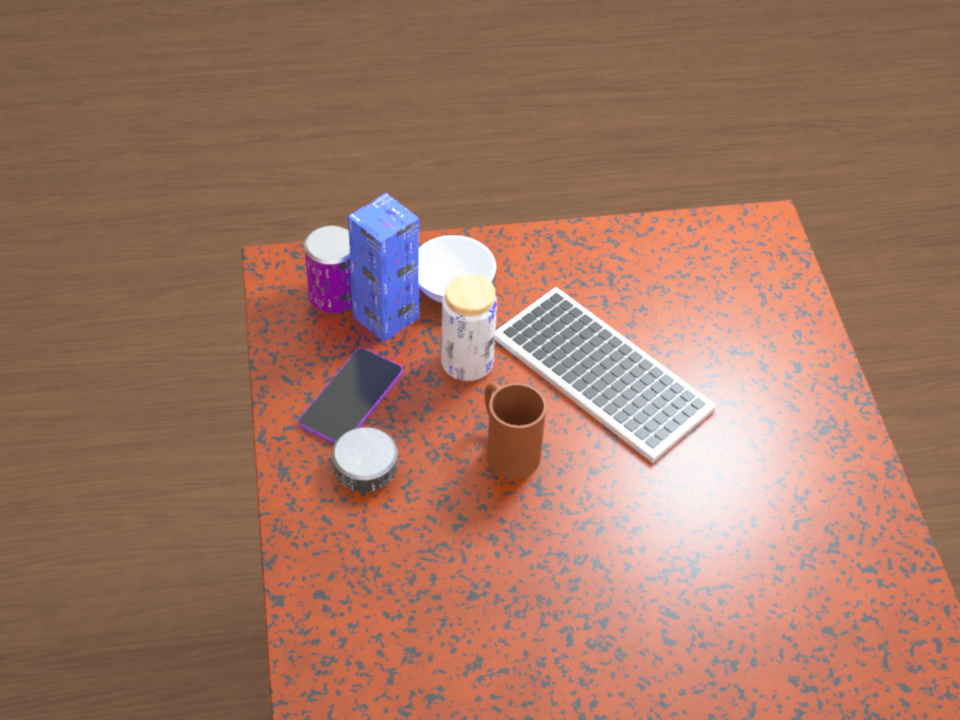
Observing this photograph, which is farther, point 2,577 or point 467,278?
point 2,577

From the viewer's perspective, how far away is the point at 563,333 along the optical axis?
2036mm

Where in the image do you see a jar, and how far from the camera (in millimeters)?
(468,327), 1904 millimeters

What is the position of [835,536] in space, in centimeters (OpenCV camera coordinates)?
(45.6, 22.6, 185.0)

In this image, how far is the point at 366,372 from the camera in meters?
1.99

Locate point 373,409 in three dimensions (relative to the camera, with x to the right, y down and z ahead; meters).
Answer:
(-0.144, 0.067, 1.954)

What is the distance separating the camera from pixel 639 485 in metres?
1.89

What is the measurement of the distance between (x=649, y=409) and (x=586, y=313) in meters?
0.19

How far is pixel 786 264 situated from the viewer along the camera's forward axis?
2.16m

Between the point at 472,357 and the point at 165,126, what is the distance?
1.86 metres

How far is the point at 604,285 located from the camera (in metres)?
2.12

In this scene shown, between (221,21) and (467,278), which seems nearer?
(467,278)

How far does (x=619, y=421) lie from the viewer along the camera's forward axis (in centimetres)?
193.8

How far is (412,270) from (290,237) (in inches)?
54.84

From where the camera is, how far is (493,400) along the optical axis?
1.84 metres

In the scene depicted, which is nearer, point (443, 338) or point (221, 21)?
point (443, 338)

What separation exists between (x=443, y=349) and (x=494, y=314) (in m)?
0.10

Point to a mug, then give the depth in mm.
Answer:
(511, 441), 1832 mm

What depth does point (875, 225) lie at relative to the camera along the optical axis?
3405 millimetres
